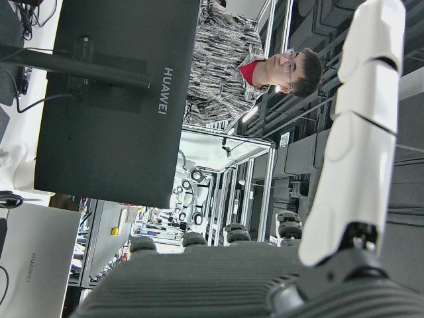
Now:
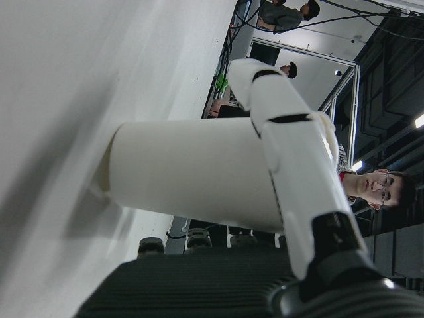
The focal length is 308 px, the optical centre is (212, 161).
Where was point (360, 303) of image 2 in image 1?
on the gripper
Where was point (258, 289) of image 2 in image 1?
on the gripper
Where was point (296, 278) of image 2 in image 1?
on the gripper
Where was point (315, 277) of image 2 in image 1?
on the gripper
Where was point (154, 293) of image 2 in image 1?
on the gripper
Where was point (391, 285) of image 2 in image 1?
on the gripper
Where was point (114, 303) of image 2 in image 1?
on the gripper
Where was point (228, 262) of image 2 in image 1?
on the gripper
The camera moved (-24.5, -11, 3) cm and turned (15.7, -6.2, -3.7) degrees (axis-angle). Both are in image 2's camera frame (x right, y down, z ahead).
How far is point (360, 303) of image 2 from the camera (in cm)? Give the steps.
Same point in image 1: it moves with the camera, so can't triangulate
Depth ≈ 7.9 cm
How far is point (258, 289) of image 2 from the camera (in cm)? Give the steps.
Same point in image 1: it moves with the camera, so can't triangulate
Depth ≈ 9.7 cm
